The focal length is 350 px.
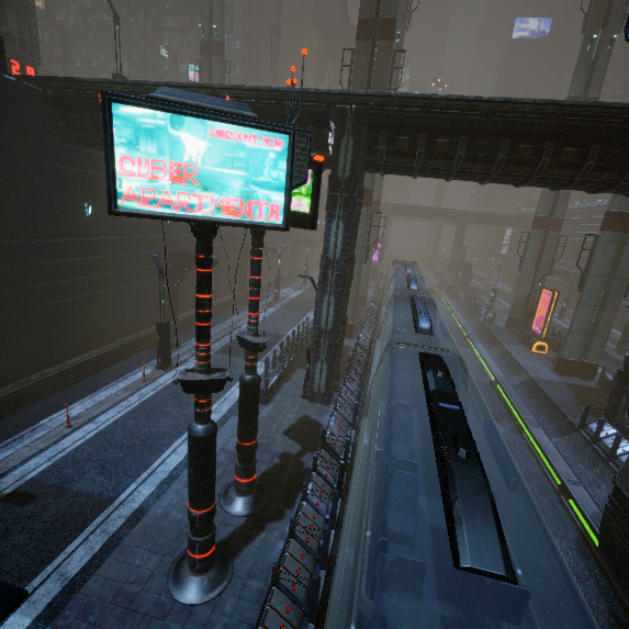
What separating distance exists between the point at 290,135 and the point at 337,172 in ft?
28.1

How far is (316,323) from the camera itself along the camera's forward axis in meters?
15.1

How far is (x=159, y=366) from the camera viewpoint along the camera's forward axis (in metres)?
17.6

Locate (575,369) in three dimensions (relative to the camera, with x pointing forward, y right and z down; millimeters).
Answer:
(21912, 16631, 3493)

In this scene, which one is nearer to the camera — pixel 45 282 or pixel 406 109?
pixel 406 109

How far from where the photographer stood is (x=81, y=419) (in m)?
13.2

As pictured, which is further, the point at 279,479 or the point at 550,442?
the point at 550,442

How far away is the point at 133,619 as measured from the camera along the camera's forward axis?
6990mm

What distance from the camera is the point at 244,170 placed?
5.36m

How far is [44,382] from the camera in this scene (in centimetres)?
1552

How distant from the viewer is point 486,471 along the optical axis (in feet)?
46.3

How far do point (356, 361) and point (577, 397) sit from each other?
41.3 feet

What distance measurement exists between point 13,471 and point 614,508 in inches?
669

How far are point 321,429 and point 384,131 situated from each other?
37.6 feet

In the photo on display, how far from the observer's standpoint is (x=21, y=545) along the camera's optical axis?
830 centimetres

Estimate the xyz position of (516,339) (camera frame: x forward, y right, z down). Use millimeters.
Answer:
(29456, 17189, 2151)

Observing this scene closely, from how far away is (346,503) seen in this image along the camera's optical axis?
1086 centimetres

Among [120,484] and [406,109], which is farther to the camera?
[406,109]

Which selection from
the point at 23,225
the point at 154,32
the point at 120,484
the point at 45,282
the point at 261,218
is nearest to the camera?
the point at 261,218

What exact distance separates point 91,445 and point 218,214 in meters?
10.7

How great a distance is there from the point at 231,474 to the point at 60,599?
4.75 metres

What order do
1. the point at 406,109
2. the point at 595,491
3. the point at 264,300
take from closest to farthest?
the point at 406,109 < the point at 595,491 < the point at 264,300

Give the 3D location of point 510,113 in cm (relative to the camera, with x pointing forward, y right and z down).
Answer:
(1186, 662, -675)
